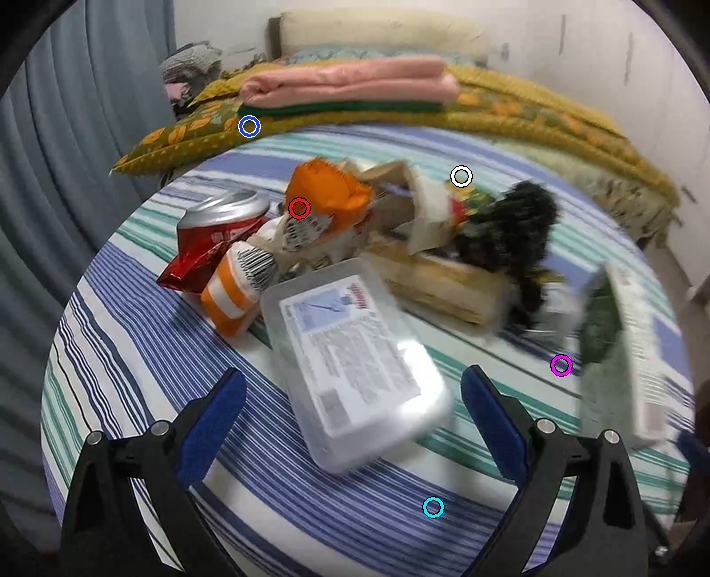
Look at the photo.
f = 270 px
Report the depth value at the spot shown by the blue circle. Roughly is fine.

34 centimetres

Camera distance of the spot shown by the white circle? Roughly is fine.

26 centimetres

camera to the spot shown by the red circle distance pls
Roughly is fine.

12 centimetres

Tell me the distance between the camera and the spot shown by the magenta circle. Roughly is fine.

13 centimetres

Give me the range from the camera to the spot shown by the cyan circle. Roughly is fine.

9 centimetres

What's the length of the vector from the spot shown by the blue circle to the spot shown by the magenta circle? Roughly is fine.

47 centimetres

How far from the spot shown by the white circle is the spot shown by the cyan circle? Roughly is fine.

29 centimetres

